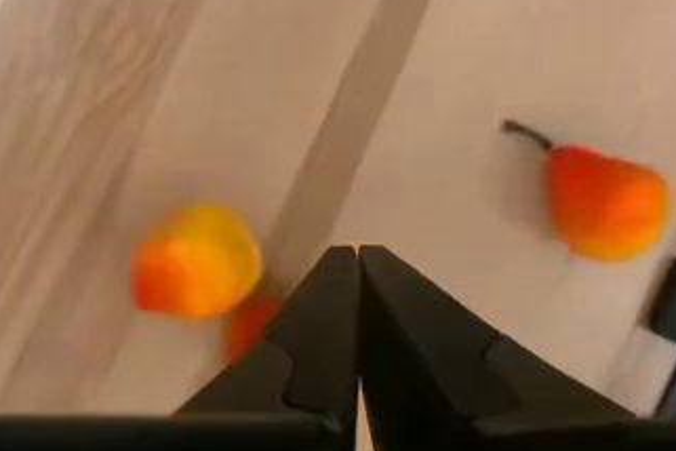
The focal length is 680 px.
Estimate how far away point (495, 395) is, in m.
0.061
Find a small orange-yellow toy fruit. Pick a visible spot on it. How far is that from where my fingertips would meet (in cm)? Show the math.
Where the fingertips would meet: at (366, 276), depth ≈ 11.0 cm
Small orange-yellow toy fruit: at (199, 258), depth ≈ 16.4 cm
Ahead = object depth - fingertip depth = 16.4 - 11.0 = 5.4 cm
Right of the fingertips ≈ -3.5 cm
Down from the fingertips ≈ 0.5 cm
Straight-line distance = √(ahead² + right² + down²) = √(5.4² + (-3.5)² + 0.5²) = 6.5 cm
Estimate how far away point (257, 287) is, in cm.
19.2
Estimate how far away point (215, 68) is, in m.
0.185
